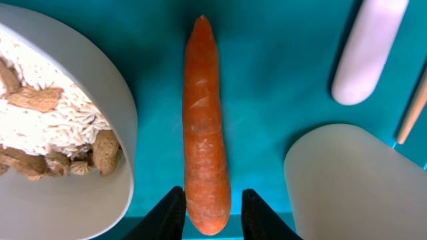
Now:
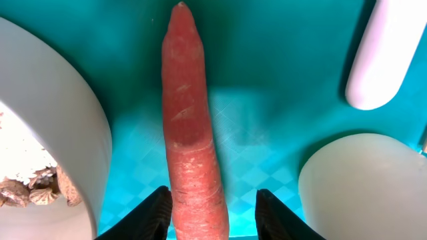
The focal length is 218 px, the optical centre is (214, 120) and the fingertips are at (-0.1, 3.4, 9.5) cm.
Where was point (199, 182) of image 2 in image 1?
[209, 160]
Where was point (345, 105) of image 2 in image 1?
[330, 99]
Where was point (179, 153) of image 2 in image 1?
[195, 135]
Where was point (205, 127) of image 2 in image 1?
[217, 114]
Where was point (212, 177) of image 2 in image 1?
[220, 156]
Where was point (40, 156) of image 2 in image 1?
[81, 134]
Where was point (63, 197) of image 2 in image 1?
[97, 169]
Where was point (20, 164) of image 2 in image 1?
[65, 139]
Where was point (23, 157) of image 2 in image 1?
[69, 134]
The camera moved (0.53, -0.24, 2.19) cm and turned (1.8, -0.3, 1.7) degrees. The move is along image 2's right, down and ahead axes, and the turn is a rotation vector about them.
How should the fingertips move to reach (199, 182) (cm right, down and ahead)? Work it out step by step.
Same point in image 1: (209, 160)
Lens distortion: small
Corrected for the turn = (209, 160) rotated by (-1.8, 0.3, -1.7) degrees = (211, 167)
Disparity in y = 167 - 182 = -15 px
Pixels from centre = 167 - 120 = 47 px
Depth = (focal length · move down - pixels from centre · move ahead) / disparity = (218 · (-0.24) - 47 · 2.19) / (-15) = (-52.32 - 102.93) / (-15) = -155.25 / (-15) = 10.3 cm
Right of the camera = (x - centre x) · depth / focal length = (199 - 214) · 10.3 / 218 = -0.7 cm
Down from the camera = (y - centre y) · depth / focal length = (182 - 120) · 10.3 / 218 = 2.9 cm
Offset = (right, down, depth) - fingertips = (-0.7, 2.9, 10.3) - (-0.1, 3.4, 9.5) = (-0.6, -0.5, 0.8) cm
Between the fingers? maybe
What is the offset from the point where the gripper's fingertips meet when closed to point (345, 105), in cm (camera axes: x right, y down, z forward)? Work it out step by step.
Same point in image 1: (330, 99)
Lens distortion: small
Corrected for the turn = (330, 99) rotated by (-1.8, 0.3, -1.7) degrees = (331, 102)
Disparity in x = 331 - 345 = -14 px
Pixels from centre = 331 - 214 = 117 px
Depth = (focal length · move right - pixels from centre · move ahead) / disparity = (218 · 0.53 - 117 · 2.19) / (-14) = (115.54 - 256.23) / (-14) = -140.69 / (-14) = 10.0 cm
Right of the camera = (x - centre x) · depth / focal length = (345 - 214) · 10.0 / 218 = 6.0 cm
Down from the camera = (y - centre y) · depth / focal length = (105 - 120) · 10.0 / 218 = -0.7 cm
Offset = (right, down, depth) - fingertips = (6.0, -0.7, 10.0) - (-0.1, 3.4, 9.5) = (6.1, -4.1, 0.5) cm
Between the fingers? no
